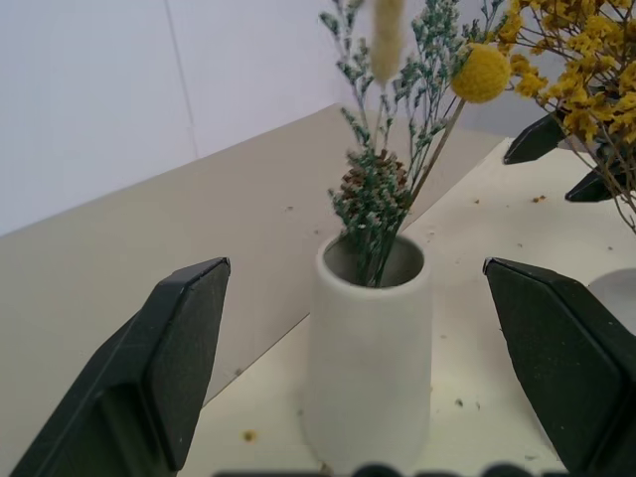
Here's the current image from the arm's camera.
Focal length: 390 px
Input: Estimate how far from the lens the surface at (182, 169) is. (in m) Use a full sentence.
Output: Measured from the camera, the surface at (182, 169) is 0.657 m away.
Input: Which is nearest the camera out of the surface at (20, 99) and the surface at (379, 249)? Use a full sentence.
Output: Measured from the camera, the closer of the surface at (20, 99) and the surface at (379, 249) is the surface at (379, 249).
Input: Camera distance of the surface at (290, 392)? (in m) Tell me briefly.
Output: The surface at (290, 392) sits 0.283 m from the camera.
Input: I want to know how far the surface at (540, 18) is from the camera. (in m) Use a full sentence.
Output: The surface at (540, 18) appears at a camera distance of 0.179 m.
Input: depth from camera for the surface at (52, 199)
(in m) Use a full sentence.
Output: Relative to the camera, the surface at (52, 199) sits at a depth of 0.507 m.
Input: Camera-to-surface at (288, 397) range? (in m) Answer in a sentence.
Output: The distance from the camera to the surface at (288, 397) comes out to 0.280 m.
